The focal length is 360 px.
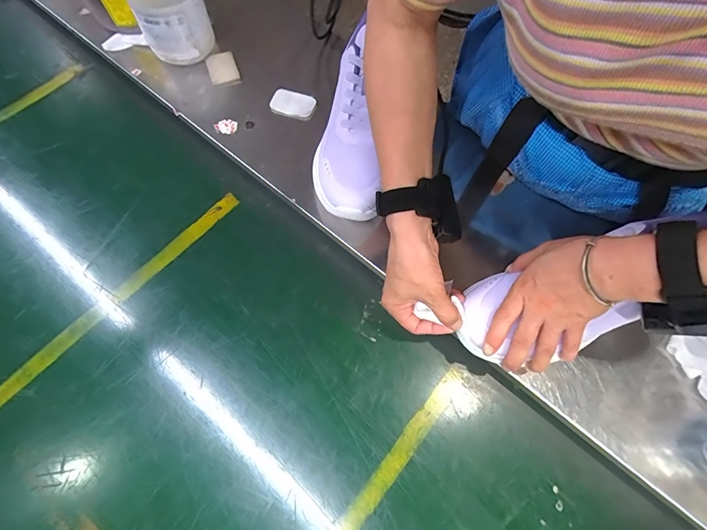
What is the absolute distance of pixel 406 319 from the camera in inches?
14.35

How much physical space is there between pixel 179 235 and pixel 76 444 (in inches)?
9.55

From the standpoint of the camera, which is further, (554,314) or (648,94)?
(554,314)

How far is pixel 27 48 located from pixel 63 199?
12.51 inches

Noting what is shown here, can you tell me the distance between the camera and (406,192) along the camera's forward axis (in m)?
0.328

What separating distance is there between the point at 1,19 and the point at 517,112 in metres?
0.845

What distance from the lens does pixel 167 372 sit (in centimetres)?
39.2

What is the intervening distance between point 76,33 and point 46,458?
58.3 cm

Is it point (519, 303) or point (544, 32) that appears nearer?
point (544, 32)

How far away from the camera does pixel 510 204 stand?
482 mm

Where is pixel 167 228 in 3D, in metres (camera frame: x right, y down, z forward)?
(-0.238, -0.047, 0.460)

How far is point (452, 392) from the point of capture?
39.4 centimetres

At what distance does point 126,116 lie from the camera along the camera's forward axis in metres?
0.503

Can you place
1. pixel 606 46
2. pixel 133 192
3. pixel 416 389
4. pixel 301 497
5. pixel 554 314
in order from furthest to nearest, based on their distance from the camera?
pixel 133 192
pixel 416 389
pixel 301 497
pixel 554 314
pixel 606 46

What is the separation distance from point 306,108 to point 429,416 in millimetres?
423

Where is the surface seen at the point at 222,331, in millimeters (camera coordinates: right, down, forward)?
(-149, 76, 410)

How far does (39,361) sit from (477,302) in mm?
471

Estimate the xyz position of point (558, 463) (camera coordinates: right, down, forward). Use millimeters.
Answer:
(212, 205, 372)

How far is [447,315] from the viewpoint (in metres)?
0.336

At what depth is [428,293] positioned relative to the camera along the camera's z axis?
333mm

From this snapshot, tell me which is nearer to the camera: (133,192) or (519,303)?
(519,303)

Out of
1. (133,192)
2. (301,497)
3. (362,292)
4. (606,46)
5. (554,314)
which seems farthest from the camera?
(133,192)

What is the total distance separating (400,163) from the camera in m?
0.322
